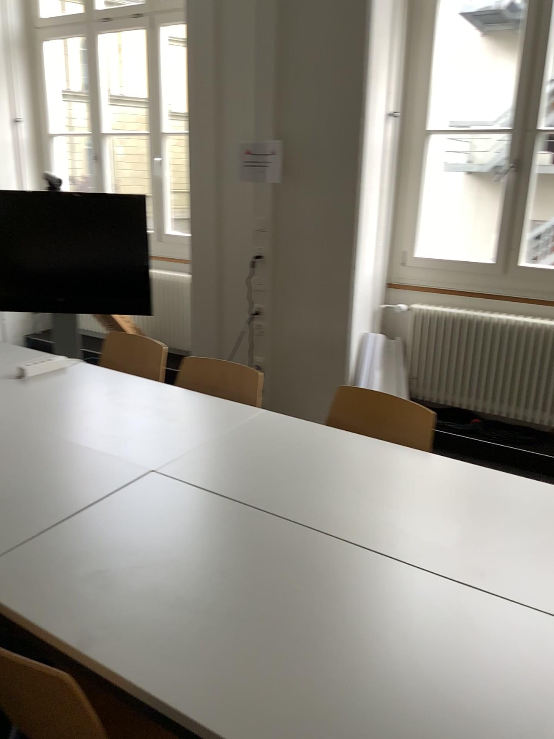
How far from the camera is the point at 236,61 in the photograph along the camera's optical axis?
355 cm

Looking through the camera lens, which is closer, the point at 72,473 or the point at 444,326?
the point at 72,473

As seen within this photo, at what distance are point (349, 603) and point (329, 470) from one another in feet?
1.96

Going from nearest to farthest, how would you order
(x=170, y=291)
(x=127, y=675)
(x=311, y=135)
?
(x=127, y=675), (x=311, y=135), (x=170, y=291)

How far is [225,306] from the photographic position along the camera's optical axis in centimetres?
402

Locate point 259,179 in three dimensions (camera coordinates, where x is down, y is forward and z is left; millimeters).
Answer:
(-1050, 3541, 93)

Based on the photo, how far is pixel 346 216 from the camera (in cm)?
344

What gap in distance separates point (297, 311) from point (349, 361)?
44cm

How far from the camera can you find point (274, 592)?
1305 mm

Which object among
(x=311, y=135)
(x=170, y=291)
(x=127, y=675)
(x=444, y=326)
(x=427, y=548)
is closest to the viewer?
(x=127, y=675)

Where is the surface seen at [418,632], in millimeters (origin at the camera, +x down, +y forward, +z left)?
(528, 1199, -278)

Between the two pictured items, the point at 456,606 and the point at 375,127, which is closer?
the point at 456,606

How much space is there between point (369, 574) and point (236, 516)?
1.26 feet

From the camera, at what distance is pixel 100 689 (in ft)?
3.53

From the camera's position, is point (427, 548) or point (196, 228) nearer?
point (427, 548)

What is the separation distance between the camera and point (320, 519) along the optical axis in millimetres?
1585

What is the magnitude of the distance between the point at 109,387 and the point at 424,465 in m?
1.30

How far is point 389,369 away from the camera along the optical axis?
3.86m

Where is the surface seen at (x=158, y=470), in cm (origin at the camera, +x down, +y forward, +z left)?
(32, 181, 35)

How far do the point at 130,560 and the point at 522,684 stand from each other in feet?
2.73

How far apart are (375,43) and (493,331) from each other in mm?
1721

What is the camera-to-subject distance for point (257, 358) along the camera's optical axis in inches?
155

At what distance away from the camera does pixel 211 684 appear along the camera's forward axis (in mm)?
1066
